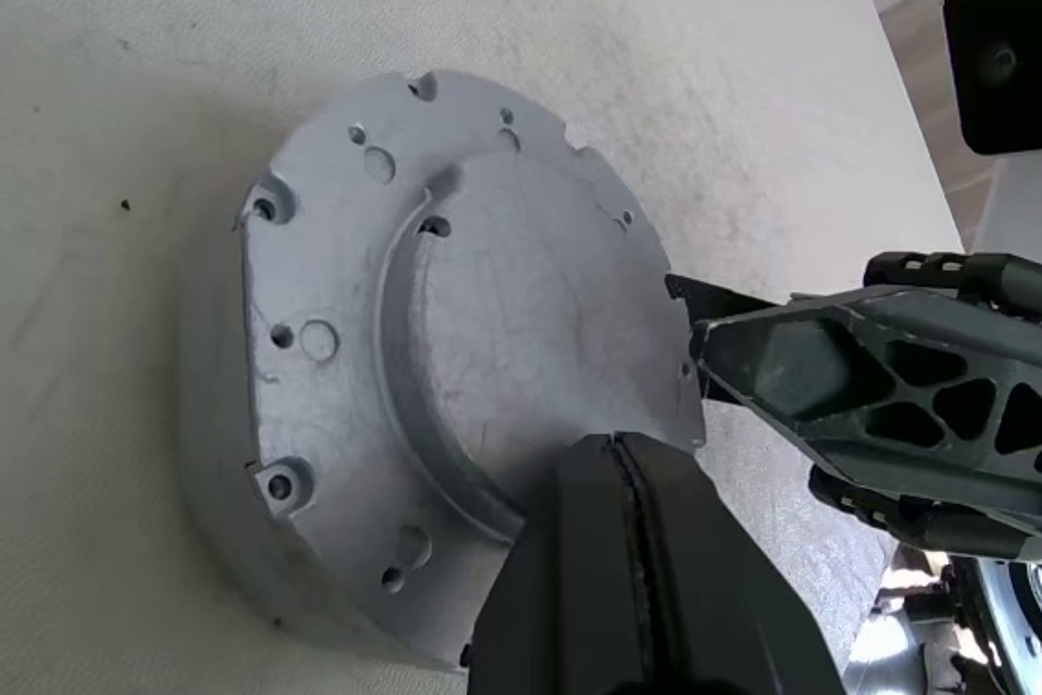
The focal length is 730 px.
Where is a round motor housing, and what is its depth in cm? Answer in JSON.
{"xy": [405, 372], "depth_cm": 9.5}
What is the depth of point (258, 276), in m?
0.09
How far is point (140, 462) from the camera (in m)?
0.10
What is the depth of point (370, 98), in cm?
10.5
